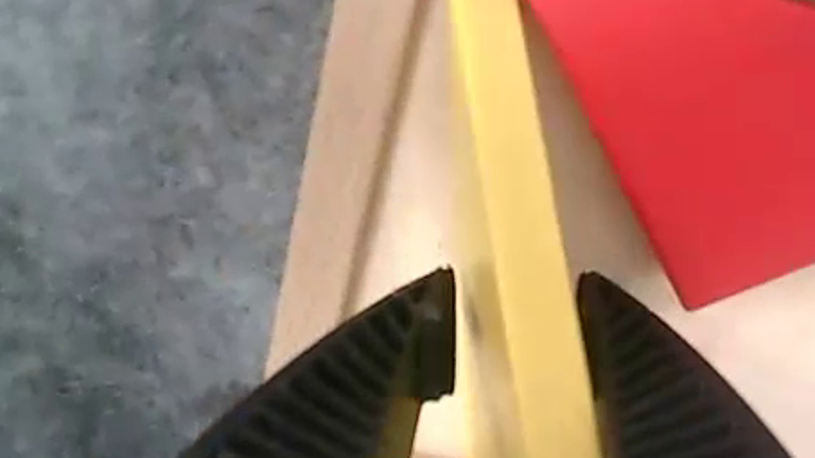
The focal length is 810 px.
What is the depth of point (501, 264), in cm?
10.7
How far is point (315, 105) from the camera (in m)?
0.13
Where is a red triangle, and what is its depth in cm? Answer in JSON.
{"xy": [776, 132], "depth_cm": 12.1}
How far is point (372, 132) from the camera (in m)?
0.13
